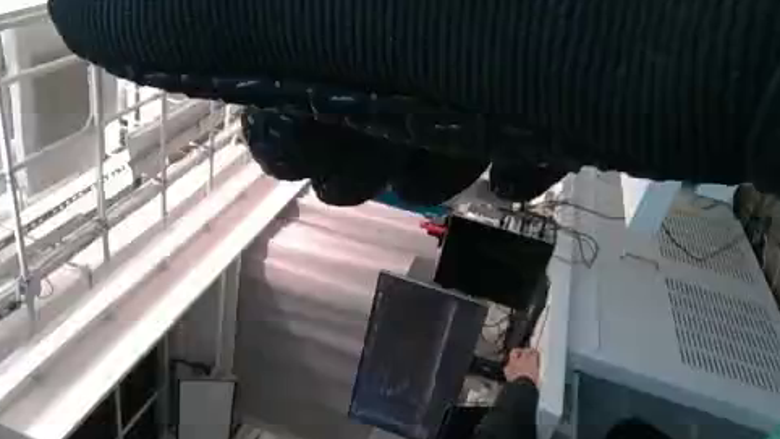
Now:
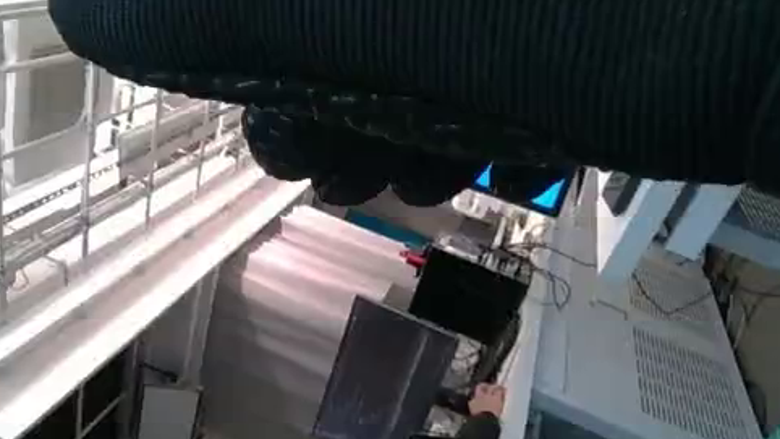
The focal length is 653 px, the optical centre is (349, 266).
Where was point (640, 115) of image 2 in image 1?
on the gripper
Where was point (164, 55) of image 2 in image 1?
on the gripper
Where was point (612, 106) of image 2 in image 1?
on the gripper
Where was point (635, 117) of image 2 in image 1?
on the gripper
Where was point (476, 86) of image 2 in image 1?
on the gripper
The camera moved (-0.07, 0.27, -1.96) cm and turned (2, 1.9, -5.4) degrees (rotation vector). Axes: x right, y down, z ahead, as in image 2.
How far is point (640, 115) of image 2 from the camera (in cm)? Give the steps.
In image 1: it moves with the camera, so can't triangulate
Depth ≈ 5.8 cm
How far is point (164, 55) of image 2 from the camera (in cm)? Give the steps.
In image 1: it moves with the camera, so can't triangulate
Depth ≈ 7.5 cm
